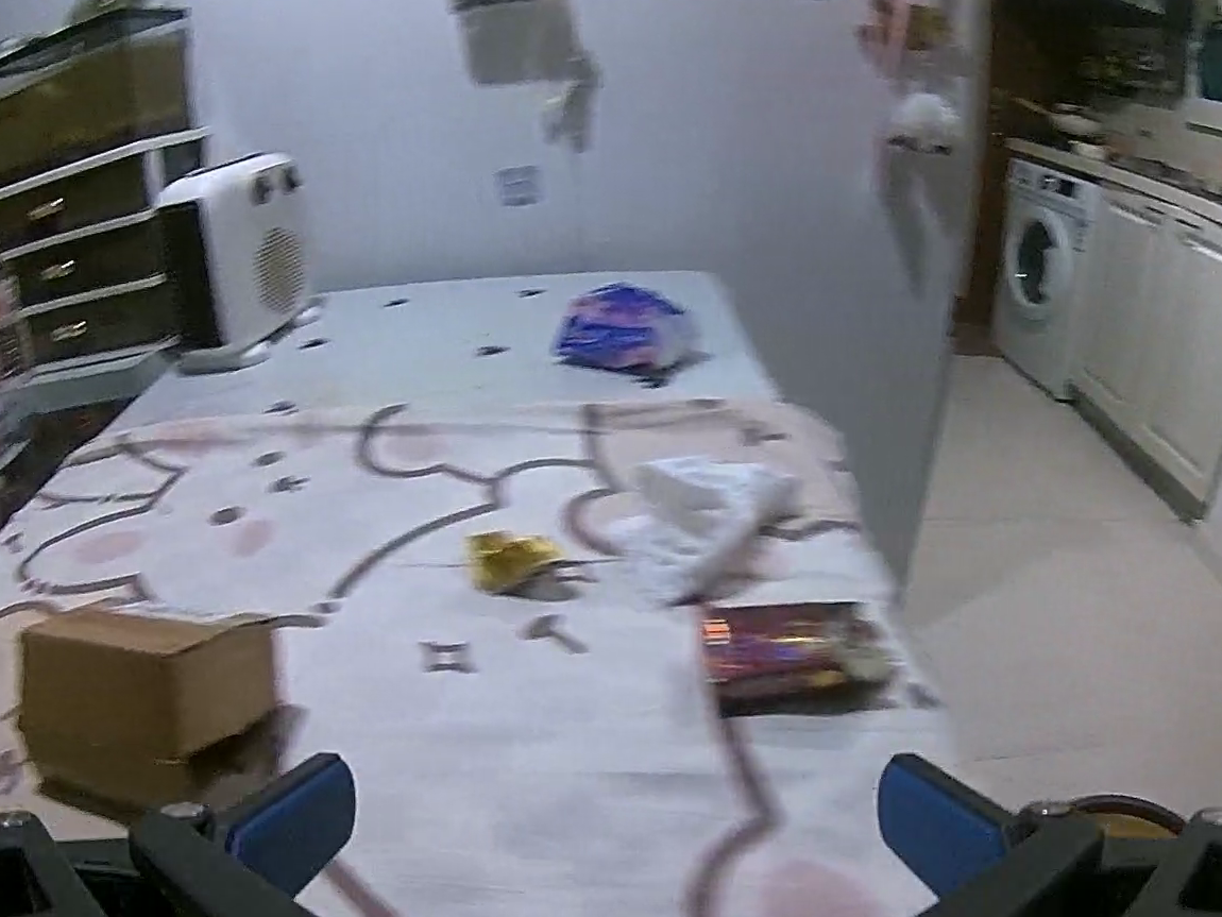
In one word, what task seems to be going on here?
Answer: Tidying
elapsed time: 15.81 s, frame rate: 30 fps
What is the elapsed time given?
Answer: The elapsed time is 15.81 s.
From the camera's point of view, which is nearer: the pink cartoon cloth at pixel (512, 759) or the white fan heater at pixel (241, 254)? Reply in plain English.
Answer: Of the pink cartoon cloth at pixel (512, 759) and the white fan heater at pixel (241, 254), the lower depth value goes to the pink cartoon cloth.
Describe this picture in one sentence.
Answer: A gripper's two jaws reach over a table with a cartoon-print cover holding a box, some wrappers or packets and a white heater, with a washing machine in the room beyond.
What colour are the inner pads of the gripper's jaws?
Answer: Dark blue
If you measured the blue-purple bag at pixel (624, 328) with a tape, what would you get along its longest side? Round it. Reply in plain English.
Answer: The object referred to as the blue-purple bag at pixel (624, 328) is roughly 14 cm long.
